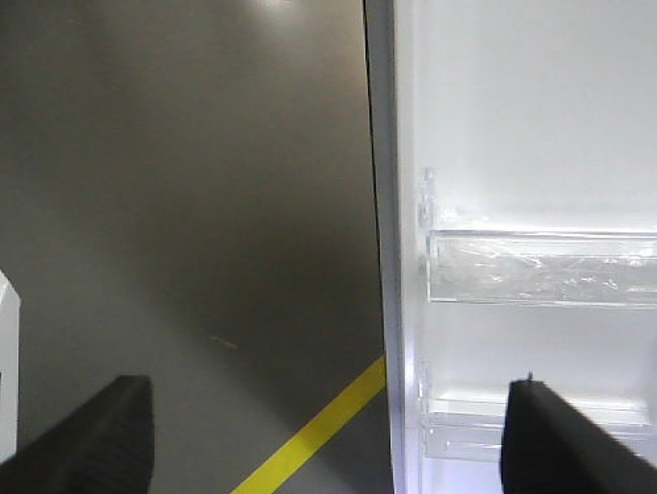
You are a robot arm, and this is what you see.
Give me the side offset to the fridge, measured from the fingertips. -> Approximately 0.177 m right.
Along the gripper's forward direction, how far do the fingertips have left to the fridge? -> 0.396 m more.
